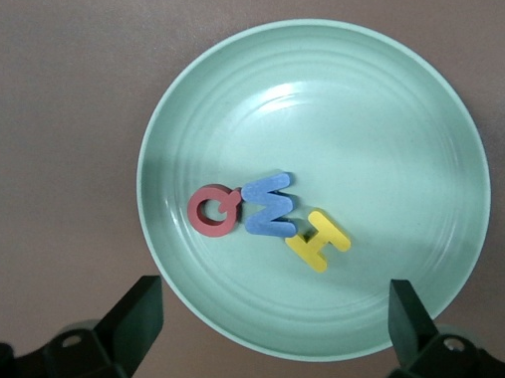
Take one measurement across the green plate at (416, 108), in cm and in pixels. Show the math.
Real span ~ 19.8 cm
Opposite edges: (168, 283), (456, 95)
Span in the image = sqrt((456 - 168)**2 + (283 - 95)**2) = 344 px
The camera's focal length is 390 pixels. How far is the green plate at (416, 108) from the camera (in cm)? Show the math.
Distance from the camera = focal length * real span / span in the image = 390 * 19.8 / 344 = 22.4 cm
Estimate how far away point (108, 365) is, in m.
0.09
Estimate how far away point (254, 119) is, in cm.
23.5
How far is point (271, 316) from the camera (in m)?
0.25
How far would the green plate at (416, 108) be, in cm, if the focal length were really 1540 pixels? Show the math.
Distance from the camera = focal length * real span / span in the image = 1540 * 19.8 / 344 = 88.6 cm
